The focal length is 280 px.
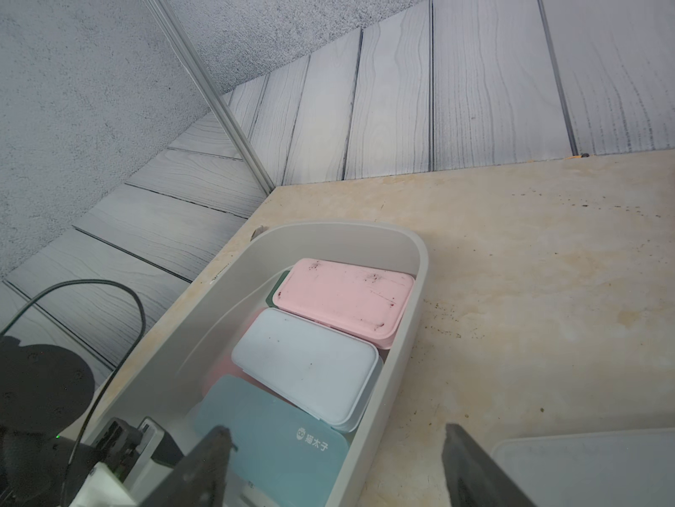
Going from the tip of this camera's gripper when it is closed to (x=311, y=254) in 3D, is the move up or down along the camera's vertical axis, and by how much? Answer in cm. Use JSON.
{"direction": "up", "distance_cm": 5.2}

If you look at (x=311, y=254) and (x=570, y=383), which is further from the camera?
(x=311, y=254)

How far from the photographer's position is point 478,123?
499mm

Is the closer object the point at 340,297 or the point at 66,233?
the point at 340,297

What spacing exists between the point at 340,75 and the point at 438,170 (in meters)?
0.26

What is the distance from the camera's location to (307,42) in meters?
0.56

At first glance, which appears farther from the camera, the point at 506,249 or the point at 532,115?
the point at 532,115

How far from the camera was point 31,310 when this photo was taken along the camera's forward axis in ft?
1.74

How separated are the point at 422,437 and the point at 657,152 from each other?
18.49 inches

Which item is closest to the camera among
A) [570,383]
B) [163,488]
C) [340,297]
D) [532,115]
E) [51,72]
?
[163,488]

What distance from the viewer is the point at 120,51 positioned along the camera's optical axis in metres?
0.61

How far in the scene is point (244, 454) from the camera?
287mm

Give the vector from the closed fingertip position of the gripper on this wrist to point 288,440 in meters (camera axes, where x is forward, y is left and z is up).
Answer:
(0.186, 0.050, -0.121)

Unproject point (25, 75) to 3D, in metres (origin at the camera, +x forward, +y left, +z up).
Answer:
(0.502, 0.535, 0.284)

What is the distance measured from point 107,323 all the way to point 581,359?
0.81 metres

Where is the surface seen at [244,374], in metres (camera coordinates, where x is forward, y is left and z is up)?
(0.392, 0.131, -0.160)

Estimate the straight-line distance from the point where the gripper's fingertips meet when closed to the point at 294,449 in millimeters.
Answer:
222

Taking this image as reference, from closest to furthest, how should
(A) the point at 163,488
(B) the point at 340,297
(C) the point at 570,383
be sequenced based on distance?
(A) the point at 163,488, (C) the point at 570,383, (B) the point at 340,297

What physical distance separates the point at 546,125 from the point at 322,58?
16.07 inches

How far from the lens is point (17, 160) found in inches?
19.57

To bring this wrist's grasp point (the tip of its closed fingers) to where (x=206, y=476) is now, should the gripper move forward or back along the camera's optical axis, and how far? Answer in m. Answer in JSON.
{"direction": "back", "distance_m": 0.020}

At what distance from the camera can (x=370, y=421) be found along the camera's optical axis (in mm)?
213

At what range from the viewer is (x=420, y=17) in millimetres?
450

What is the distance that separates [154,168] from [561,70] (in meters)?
0.78

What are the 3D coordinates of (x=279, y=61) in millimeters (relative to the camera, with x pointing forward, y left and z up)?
(616, 122, 375)

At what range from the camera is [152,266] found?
662 mm

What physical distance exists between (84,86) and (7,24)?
107mm
